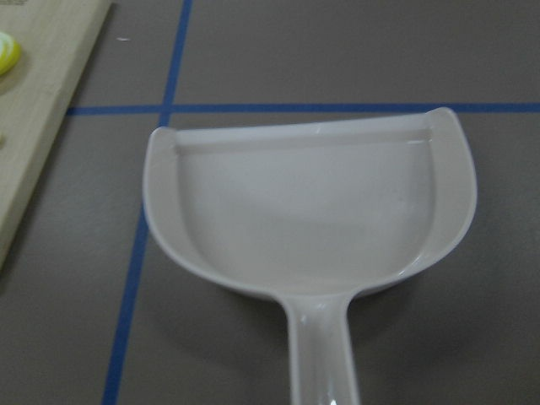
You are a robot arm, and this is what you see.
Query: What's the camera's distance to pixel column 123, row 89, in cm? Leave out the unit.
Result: 38.4
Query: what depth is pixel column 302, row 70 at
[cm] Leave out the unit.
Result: 37.2
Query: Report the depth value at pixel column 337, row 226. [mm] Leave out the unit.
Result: 299
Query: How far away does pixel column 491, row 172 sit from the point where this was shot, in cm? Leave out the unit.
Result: 30.5
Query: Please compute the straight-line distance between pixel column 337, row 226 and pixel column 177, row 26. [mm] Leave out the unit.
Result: 280
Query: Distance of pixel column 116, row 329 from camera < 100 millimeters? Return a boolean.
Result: false
